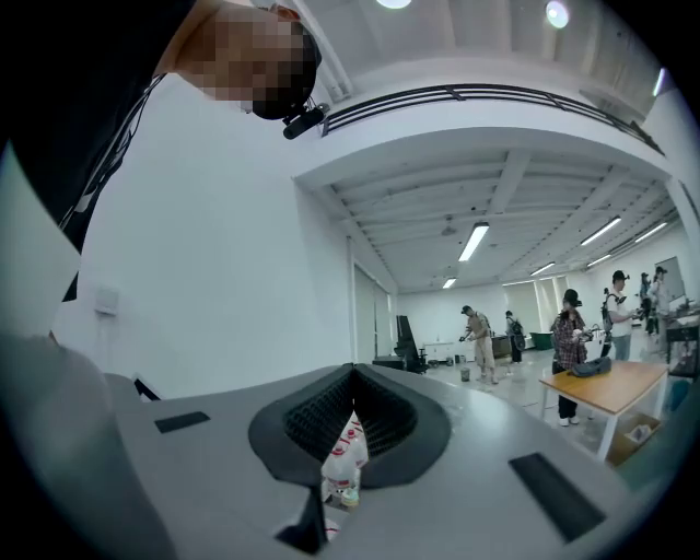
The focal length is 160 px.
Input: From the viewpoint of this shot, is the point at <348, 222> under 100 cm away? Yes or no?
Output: No
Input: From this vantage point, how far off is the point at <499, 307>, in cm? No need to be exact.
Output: Somewhere near 448 cm.
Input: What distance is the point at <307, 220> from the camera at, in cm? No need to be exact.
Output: It's 135 cm away.
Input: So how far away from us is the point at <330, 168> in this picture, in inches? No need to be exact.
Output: I'd say 45 in.
